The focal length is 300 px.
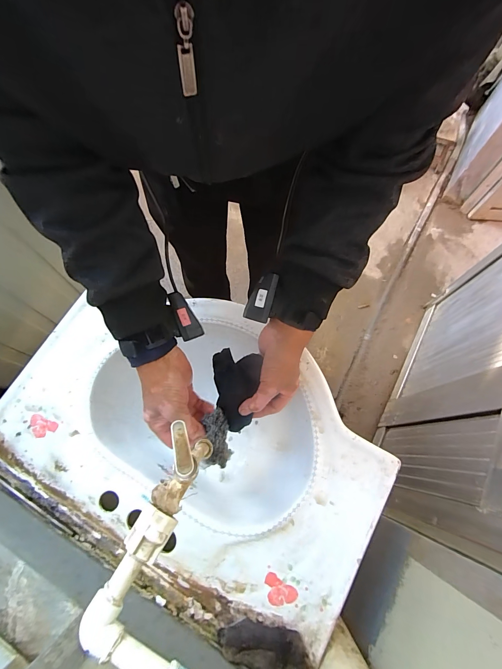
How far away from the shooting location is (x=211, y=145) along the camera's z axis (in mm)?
252

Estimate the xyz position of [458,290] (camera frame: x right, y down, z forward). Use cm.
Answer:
(76.7, -16.1, 111.8)

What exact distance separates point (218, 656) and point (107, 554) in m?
0.197

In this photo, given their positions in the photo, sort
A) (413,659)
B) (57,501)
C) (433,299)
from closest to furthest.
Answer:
(413,659), (57,501), (433,299)

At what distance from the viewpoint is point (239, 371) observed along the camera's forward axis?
0.475 metres

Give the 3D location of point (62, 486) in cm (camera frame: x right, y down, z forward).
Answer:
(-29.7, 23.9, 47.6)

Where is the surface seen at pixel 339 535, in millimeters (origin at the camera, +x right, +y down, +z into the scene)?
(129, 295, 442)

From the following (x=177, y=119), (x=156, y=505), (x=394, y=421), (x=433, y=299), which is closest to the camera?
(x=177, y=119)

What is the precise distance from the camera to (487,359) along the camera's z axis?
0.725 meters

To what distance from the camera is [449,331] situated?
1010 millimetres

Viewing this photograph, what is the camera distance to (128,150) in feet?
0.917

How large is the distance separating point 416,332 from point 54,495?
1308 millimetres

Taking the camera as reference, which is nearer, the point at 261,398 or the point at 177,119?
the point at 177,119

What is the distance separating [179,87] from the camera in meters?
0.204

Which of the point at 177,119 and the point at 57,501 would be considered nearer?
the point at 177,119

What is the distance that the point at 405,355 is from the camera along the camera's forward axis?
1.239 meters

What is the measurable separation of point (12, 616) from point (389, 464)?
0.505 meters

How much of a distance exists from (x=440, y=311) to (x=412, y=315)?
0.159m

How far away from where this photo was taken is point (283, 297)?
0.409 m

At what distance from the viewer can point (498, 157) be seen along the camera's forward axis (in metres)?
1.296

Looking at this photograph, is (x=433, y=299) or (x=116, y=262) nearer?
(x=116, y=262)

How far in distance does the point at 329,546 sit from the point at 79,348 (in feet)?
1.680

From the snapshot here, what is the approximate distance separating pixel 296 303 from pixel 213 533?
0.362 meters
